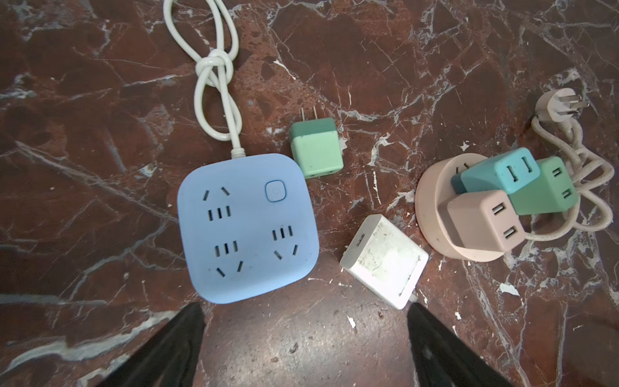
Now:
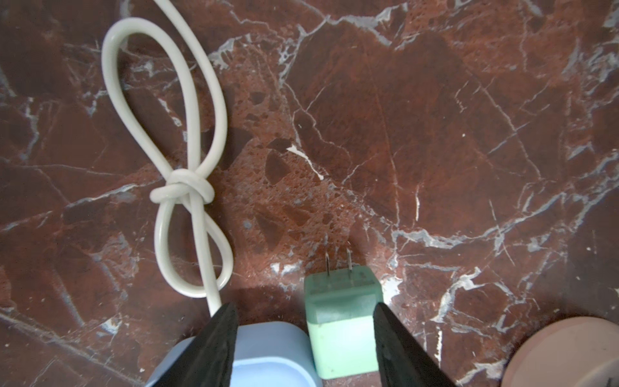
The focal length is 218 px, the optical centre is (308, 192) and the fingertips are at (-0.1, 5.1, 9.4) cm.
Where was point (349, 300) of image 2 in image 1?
[318, 124]
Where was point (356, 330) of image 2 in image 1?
[325, 140]
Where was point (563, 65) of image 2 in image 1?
[407, 35]
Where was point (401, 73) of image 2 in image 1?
[332, 30]
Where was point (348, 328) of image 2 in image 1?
[320, 138]
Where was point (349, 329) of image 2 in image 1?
[321, 139]
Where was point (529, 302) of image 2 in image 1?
[419, 153]
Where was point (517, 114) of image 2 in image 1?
[392, 55]
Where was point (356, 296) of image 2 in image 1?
[321, 122]
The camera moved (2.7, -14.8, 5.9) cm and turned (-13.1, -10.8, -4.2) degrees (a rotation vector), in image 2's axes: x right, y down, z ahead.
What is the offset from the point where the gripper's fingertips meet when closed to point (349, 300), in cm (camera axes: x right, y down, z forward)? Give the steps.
Match in image 1: (318, 124)
Lens distortion: small
With the camera's turn undone = (318, 124) rotated by (13.1, 10.8, 4.2) degrees = (371, 63)
Disparity in y = 63 − 300 = -237 px
Pixels from centre = 63 − 192 = -129 px
Depth = (focal length × move down − pixels from centre × move ahead) / disparity = (218 × (-14.8) − (-129) × 5.9) / (-237) = (-3226.4 − (-761.1)) / (-237) = -2465.3 / (-237) = 10.4 cm
Right of the camera ≈ 2.0 cm
Down from the camera ≈ 4.8 cm
Offset = (right, down, depth) − fingertips = (2.0, 4.8, 10.4) − (-0.1, 5.1, 9.4) = (2.1, -0.3, 1.0) cm
Between the fingers? maybe
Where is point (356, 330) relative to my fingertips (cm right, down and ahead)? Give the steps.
Match in image 1: (325, 140)
Lens distortion: small
With the camera's turn undone = (325, 140) rotated by (13.1, 10.8, 4.2) degrees = (377, 83)
Disparity in y = 83 − 330 = -247 px
Pixels from centre = 83 − 192 = -109 px
Depth = (focal length × move down − pixels from centre × move ahead) / disparity = (218 × (-14.8) − (-109) × 5.9) / (-247) = (-3226.4 − (-643.1)) / (-247) = -2583.3 / (-247) = 10.5 cm
Right of the camera ≈ 2.3 cm
Down from the camera ≈ 6.2 cm
Offset = (right, down, depth) − fingertips = (2.3, 6.2, 10.5) − (-0.1, 5.1, 9.4) = (2.4, 1.1, 1.1) cm
Between the fingers? maybe
